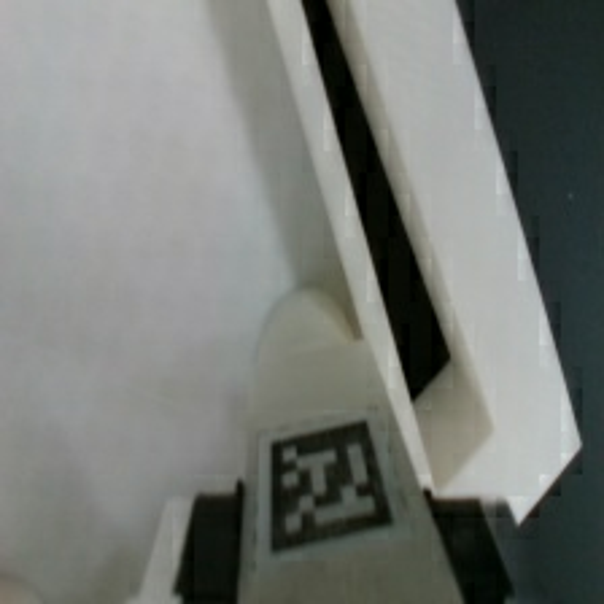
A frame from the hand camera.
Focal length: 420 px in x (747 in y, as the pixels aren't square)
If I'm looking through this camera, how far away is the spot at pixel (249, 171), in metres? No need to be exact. 0.12 meters
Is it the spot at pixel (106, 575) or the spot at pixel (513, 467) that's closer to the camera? The spot at pixel (513, 467)
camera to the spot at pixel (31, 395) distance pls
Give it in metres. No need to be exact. 0.13 meters
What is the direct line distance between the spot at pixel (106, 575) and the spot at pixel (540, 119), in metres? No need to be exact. 0.16 meters
